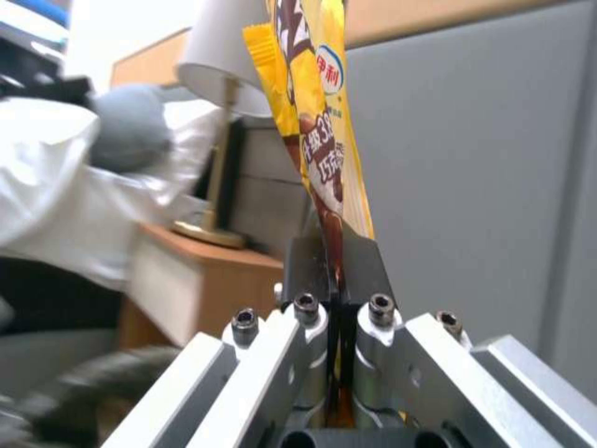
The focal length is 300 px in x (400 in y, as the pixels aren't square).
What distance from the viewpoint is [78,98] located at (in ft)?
2.46

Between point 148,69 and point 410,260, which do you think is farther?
point 148,69

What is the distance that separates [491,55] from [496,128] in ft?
0.28

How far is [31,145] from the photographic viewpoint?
2.062 feet

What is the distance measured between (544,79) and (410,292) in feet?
0.95

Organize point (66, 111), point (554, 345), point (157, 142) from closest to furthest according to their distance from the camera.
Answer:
point (554, 345) < point (66, 111) < point (157, 142)

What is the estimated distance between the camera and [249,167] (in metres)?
0.91

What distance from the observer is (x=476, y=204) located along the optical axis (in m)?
0.44

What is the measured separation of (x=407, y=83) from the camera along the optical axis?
52.7cm

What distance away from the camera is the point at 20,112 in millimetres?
650

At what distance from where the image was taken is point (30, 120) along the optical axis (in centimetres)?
64.4

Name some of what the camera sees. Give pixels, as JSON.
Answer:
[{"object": "packet", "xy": [316, 106]}]

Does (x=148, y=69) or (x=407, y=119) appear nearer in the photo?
(x=407, y=119)

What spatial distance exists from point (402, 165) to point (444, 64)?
0.447 ft

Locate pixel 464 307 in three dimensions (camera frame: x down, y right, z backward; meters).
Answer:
(0.094, 0.245, -0.444)

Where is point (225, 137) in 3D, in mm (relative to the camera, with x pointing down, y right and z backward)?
(-190, -217, -894)

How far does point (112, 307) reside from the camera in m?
0.84

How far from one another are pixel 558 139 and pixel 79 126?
2.882ft
